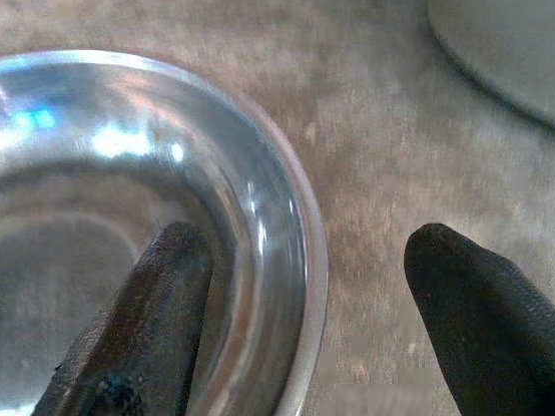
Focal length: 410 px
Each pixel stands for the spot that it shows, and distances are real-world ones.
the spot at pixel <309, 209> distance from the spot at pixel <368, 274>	4 centimeters
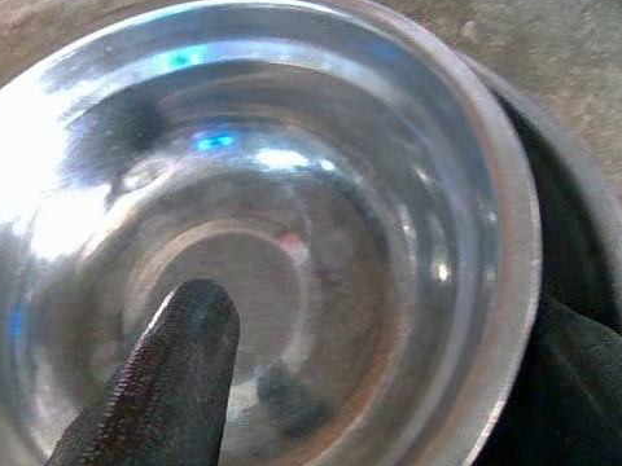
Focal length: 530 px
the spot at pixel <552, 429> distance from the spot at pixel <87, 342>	12 centimeters
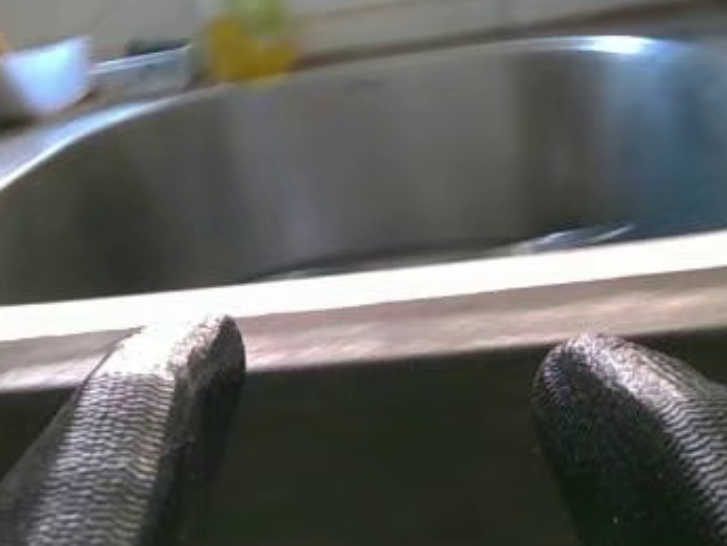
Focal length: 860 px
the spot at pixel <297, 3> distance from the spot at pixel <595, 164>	30 centimeters
